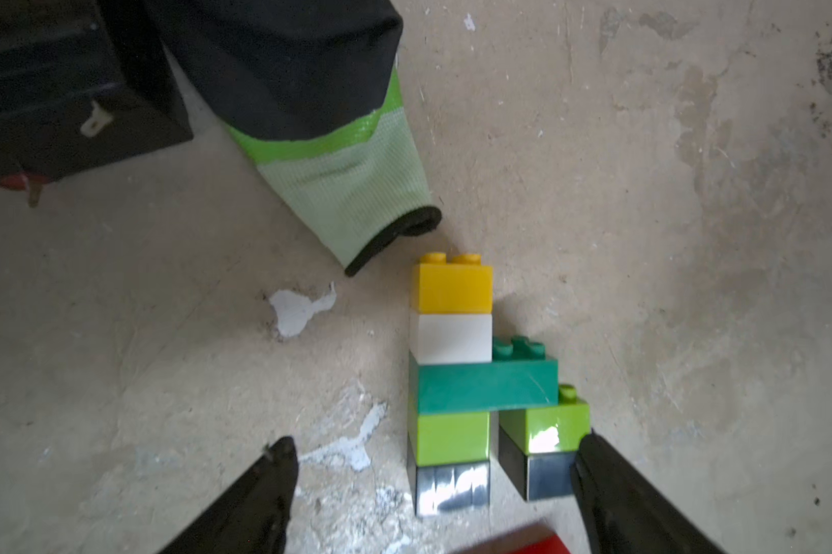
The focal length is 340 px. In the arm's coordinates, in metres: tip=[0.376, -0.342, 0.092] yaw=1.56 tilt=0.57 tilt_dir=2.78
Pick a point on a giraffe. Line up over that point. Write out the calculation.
Giraffe: pixel (483, 386)
Spot straight below the gripper: (420, 402)
Gap right in the picture ~ 0.026 m
Gap up in the picture ~ 0.004 m
Picture right, in the arm's axes = (cos(yaw), sin(yaw)) = (cos(1.56), sin(1.56)) = (0.011, 1.000)
Picture up, in the arm's axes = (-sin(yaw), cos(yaw)) = (-1.000, 0.011)
Move = gap right * picture right + gap up * picture up = 0.026 * (0.011, 1.000) + 0.004 * (-1.000, 0.011) = (-0.004, 0.026) m
New position = tip + move = (0.376, -0.342) + (-0.004, 0.026) = (0.372, -0.316) m
Length of the move = sqrt((-0.004)**2 + 0.026**2) = 0.026 m
Lined up to begin with (within 0.02 m)? 0.026 >= 0.02, so no
